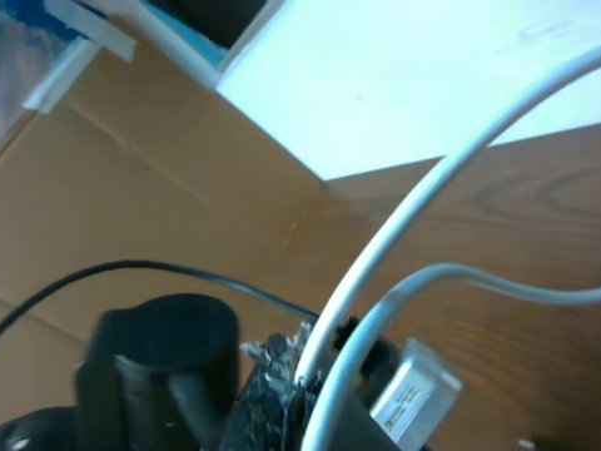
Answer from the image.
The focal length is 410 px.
Operator: How far away does point column 51, row 90 sit from the point where this was shot?
Robot: around 80.2 cm
Operator: How far away does point column 410, row 63 sit from the point where this was shot?
Robot: around 57.9 cm
Operator: How far away does point column 341, row 155 sit from the point where this was shot?
Robot: around 89.3 cm
Operator: How far away does point column 530, row 152 sit from the point where this was shot?
Robot: around 54.9 cm
